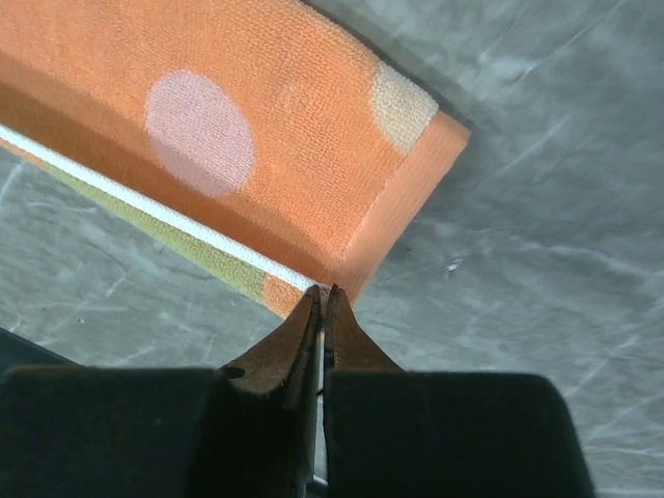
[request] Of the point at [48, 342] and the point at [314, 227], which sits deeper in the scene? Reply in plain English.
[reply] The more distant is the point at [48, 342].
[request] Tell me which of the point at [277, 273] and the point at [44, 165] sits nearer to the lens. Reply in plain English.
[reply] That would be the point at [277, 273].
[request] Is the point at [228, 324] at a shallower depth than the point at [415, 331]? Answer yes or no.
[reply] No.
